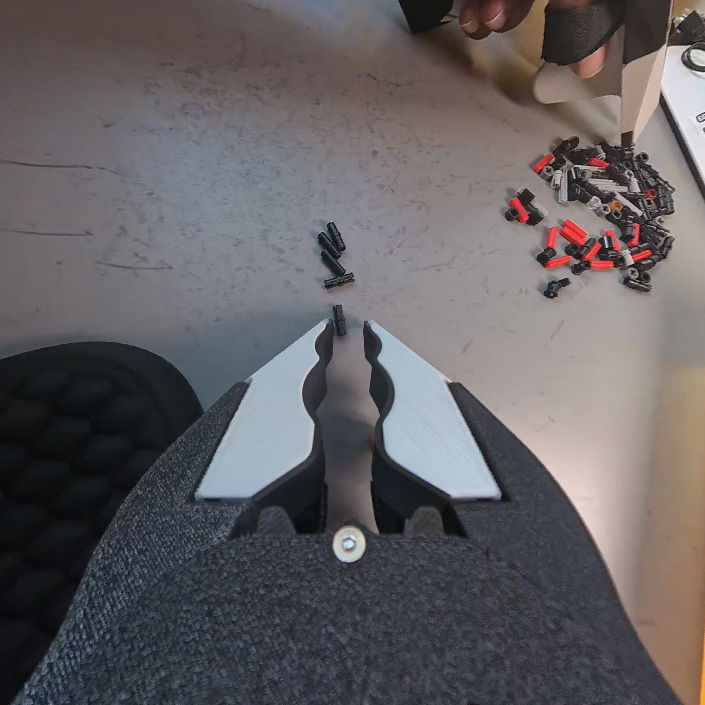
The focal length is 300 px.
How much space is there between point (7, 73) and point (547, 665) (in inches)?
11.79

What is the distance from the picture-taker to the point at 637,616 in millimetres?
152

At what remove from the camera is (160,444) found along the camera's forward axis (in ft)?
0.39

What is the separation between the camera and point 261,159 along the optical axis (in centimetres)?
16.7

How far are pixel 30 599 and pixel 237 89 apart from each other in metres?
0.25

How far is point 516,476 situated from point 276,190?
174mm

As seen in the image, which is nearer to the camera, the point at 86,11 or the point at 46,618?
the point at 46,618

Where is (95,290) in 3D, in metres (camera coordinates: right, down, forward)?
(-0.123, -0.029, 0.142)

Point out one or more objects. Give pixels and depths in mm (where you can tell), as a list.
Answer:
- black padded cushion (68, 438): 112 mm
- single black pin (339, 320)

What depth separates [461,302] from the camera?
6.69 inches

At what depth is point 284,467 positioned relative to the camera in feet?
0.23

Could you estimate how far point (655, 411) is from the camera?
176 mm

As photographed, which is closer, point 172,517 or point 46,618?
point 172,517

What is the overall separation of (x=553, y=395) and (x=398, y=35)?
252 millimetres

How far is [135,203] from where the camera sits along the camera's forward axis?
0.498ft

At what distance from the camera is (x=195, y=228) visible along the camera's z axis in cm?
15.4

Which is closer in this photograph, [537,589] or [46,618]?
[537,589]

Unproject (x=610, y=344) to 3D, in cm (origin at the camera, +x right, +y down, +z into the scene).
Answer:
(15.6, -0.5, 17.9)
